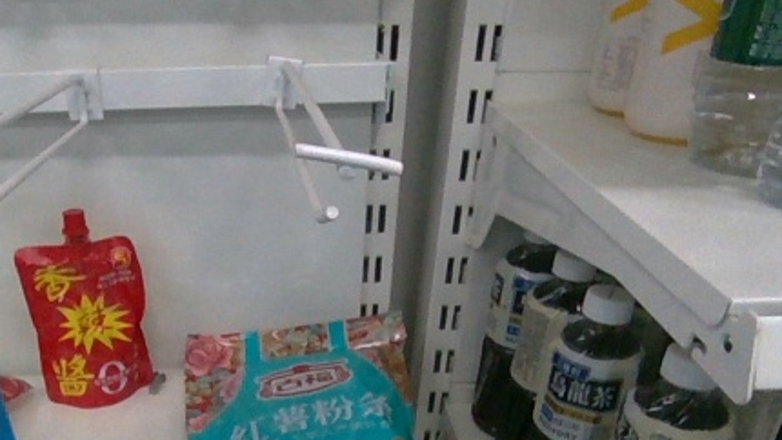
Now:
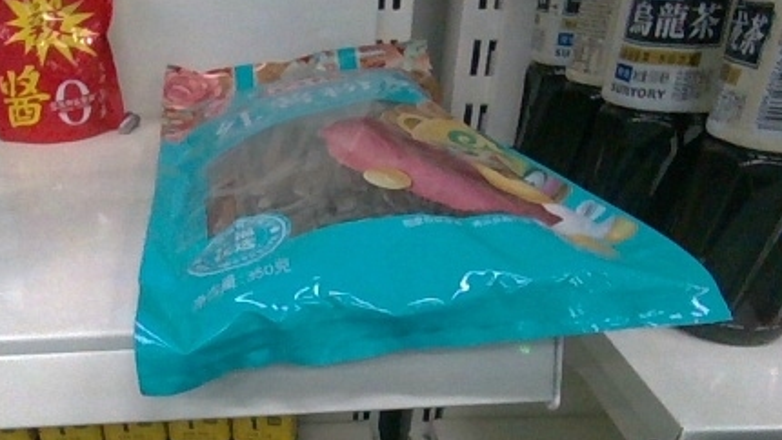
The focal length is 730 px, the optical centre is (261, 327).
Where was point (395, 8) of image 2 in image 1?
[376, 281]
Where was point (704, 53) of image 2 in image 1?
[604, 416]
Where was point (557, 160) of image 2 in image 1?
[505, 428]
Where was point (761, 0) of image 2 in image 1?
[632, 426]
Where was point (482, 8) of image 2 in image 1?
[448, 283]
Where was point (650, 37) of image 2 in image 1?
[564, 399]
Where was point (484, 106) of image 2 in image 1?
[451, 351]
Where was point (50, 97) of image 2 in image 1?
[94, 376]
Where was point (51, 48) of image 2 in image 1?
[96, 341]
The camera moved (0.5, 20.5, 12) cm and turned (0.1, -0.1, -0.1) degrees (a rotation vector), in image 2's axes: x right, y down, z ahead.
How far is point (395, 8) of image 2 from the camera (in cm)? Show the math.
Match in image 1: (376, 281)
Lens distortion: small
Without the rotation = (376, 281) rotated by (-0.1, 0.1, 0.1) degrees = (377, 282)
Parallax in y = 282 − 8 = 274 px
Pixels from centre = 282 − 327 = -45 px
Depth = (focal length × move down − pixels from centre × move ahead) / parallax = (730 × 20.5 − (-45) × 12) / 274 = (14965 − (-540)) / 274 = 15505 / 274 = 56.6 cm
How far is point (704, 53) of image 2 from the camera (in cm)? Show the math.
Match in image 1: (604, 416)
Lens distortion: small
Without the rotation = (604, 416) rotated by (-0.1, 0.1, 0.1) degrees = (605, 418)
Parallax in y = 418 − 53 = 365 px
Pixels from centre = 418 − 327 = 91 px
Depth = (focal length × move down − pixels from centre × move ahead) / parallax = (730 × 20.5 − 91 × 12) / 365 = (14965 − 1092) / 365 = 13873 / 365 = 38.0 cm
